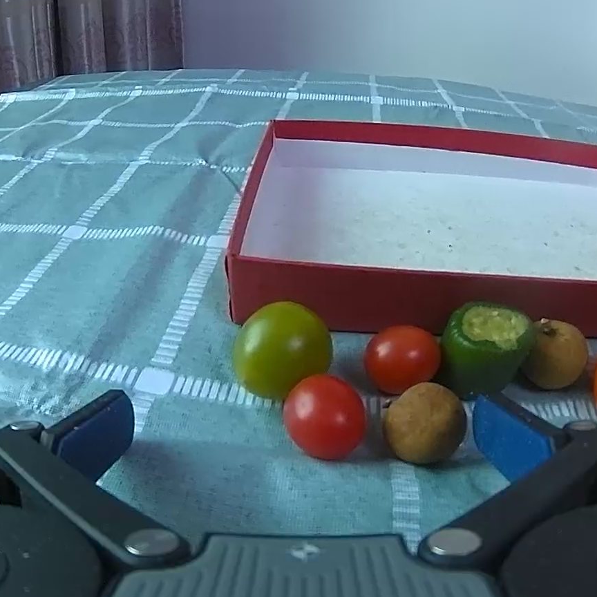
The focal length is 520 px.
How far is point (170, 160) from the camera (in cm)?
37.2
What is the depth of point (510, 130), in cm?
48.9
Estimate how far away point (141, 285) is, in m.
0.24
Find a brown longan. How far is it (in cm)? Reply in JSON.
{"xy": [424, 421], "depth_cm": 15.1}
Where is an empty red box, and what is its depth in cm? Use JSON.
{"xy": [513, 302], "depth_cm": 19.9}
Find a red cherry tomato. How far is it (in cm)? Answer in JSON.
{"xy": [324, 417], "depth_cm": 15.3}
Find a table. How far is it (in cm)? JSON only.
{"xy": [8, 247], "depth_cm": 26.3}
